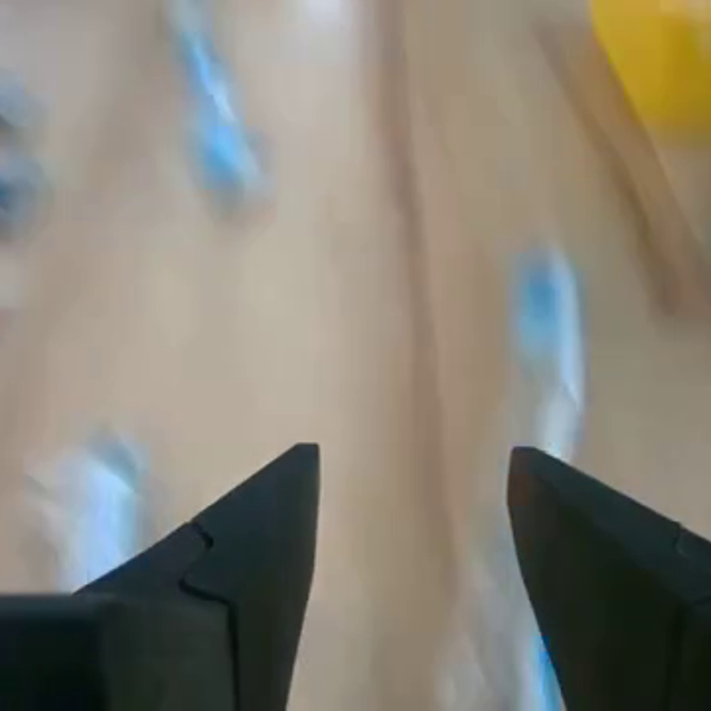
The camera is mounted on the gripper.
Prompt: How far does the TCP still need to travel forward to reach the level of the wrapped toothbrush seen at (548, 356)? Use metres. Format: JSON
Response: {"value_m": 0.084}

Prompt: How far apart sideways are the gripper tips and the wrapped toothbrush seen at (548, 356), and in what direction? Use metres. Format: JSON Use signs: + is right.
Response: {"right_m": 0.044}

